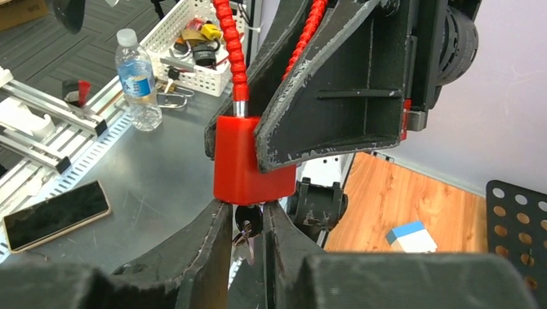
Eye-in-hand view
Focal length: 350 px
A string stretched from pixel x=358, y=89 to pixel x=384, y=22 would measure 30 millimeters.
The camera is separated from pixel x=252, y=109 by 139 millimeters.
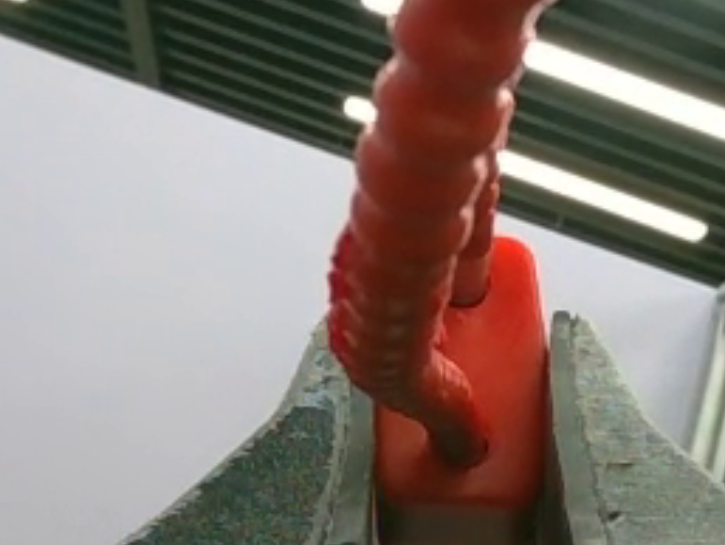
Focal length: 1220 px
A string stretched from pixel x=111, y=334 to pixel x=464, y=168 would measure 870 millimeters.
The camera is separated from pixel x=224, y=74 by 3762 millimeters.
